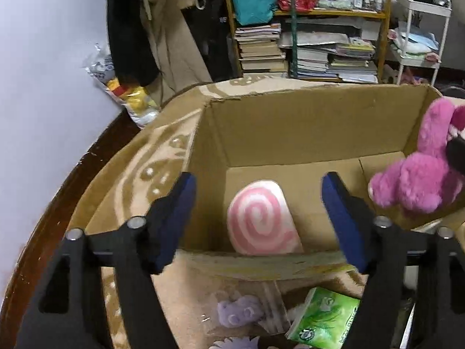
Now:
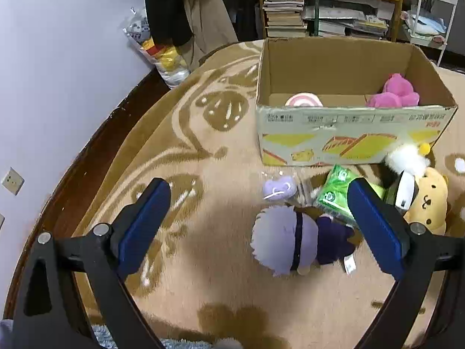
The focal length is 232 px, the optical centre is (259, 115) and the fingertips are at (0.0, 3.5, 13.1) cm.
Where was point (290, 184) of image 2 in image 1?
[253, 309]
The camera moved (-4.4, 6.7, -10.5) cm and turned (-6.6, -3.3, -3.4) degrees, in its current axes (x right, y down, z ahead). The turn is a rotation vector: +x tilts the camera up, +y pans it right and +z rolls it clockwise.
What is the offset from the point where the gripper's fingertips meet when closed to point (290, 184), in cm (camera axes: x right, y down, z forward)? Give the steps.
Match in image 1: (253, 309)
Lens distortion: too large to triangulate
Depth by eye ≈ 27.5 cm
Right of the camera ≈ 3.8 cm
Down from the camera ≈ 8.5 cm
Offset = (right, down, depth) − fingertips = (3.8, 8.5, 27.5) − (0.0, 3.5, 13.1) = (3.8, 5.0, 14.4) cm
Would the fingertips close on that exact spot? no
